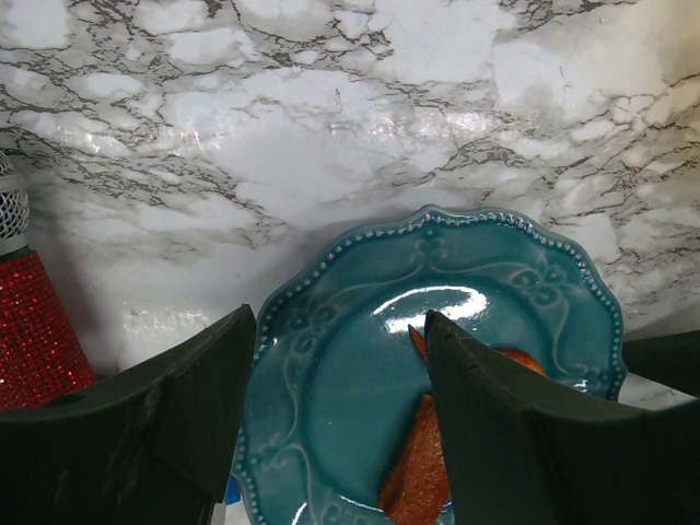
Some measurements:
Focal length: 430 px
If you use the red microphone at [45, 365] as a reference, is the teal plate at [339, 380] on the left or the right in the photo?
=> Right.
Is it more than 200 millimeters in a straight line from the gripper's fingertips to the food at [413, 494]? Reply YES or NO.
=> NO.
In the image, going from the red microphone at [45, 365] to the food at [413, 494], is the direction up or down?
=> Down.
